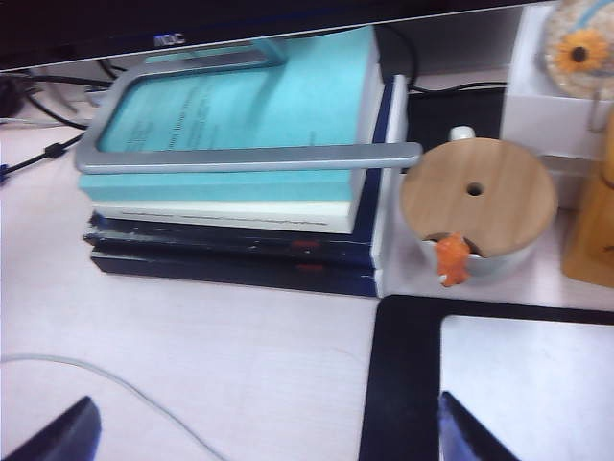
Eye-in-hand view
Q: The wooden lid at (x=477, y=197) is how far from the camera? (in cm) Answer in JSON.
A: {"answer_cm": 30.7}
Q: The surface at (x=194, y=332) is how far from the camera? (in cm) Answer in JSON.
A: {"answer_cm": 39.4}
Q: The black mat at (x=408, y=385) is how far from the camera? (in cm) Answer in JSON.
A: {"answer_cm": 32.3}
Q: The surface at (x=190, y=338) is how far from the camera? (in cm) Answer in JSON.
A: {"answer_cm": 39.1}
